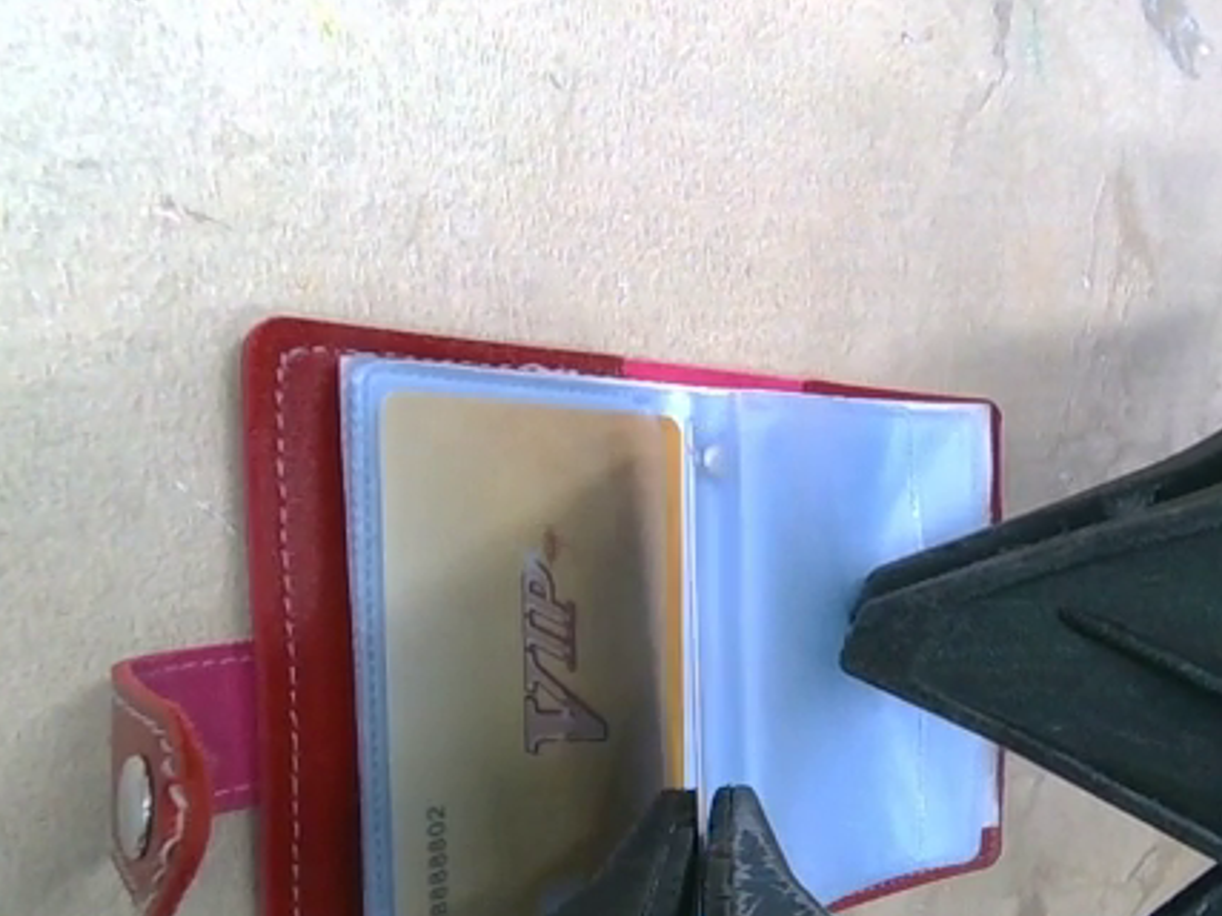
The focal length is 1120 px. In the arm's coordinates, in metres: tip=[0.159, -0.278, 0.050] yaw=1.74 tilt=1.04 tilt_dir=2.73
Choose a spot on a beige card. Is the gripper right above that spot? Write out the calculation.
Beige card: at (533, 516)
Where the gripper would land: (572, 783)
Offset right in the picture ≈ -0.008 m
Offset up in the picture ≈ 0.040 m
Picture right, in the arm's axes = (cos(yaw), sin(yaw)) = (cos(1.74), sin(1.74)) = (-0.168, 0.986)
Picture up, in the arm's axes = (-sin(yaw), cos(yaw)) = (-0.986, -0.168)
Move = offset right × picture right + offset up × picture up = -0.008 × (-0.168, 0.986) + 0.040 × (-0.986, -0.168) = (-0.038, -0.015) m
New position = tip + move = (0.159, -0.278) + (-0.038, -0.015) = (0.121, -0.293) m
Distance to move = √((-0.038)² + (-0.015)²) = 0.041 m
Lined up (within 0.02 m)? 0.041 ≥ 0.02, so no
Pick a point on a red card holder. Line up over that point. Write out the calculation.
Red card holder: at (227, 728)
Where the gripper would land: (572, 783)
Offset right in the picture ≈ -0.049 m
Offset up in the picture ≈ 0.011 m
Picture right, in the arm's axes = (cos(yaw), sin(yaw)) = (cos(1.74), sin(1.74)) = (-0.168, 0.986)
Picture up, in the arm's axes = (-sin(yaw), cos(yaw)) = (-0.986, -0.168)
Move = offset right × picture right + offset up × picture up = -0.049 × (-0.168, 0.986) + 0.011 × (-0.986, -0.168) = (-0.003, -0.050) m
New position = tip + move = (0.159, -0.278) + (-0.003, -0.050) = (0.156, -0.328) m
Distance to move = √((-0.003)² + (-0.050)²) = 0.050 m
Lined up already (within 0.02 m)? 0.050 ≥ 0.02, so no
